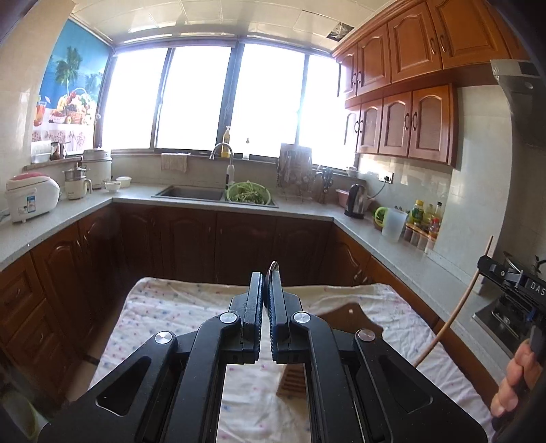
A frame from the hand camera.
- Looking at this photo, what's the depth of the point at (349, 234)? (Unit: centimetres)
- 106.7 cm
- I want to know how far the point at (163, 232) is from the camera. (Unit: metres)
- 1.192 m
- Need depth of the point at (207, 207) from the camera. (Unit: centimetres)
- 117.6 cm
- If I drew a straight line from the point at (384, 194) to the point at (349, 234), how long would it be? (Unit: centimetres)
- 74.3 cm
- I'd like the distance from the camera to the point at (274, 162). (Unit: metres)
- 1.728 m
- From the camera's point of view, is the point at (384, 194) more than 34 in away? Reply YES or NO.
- YES
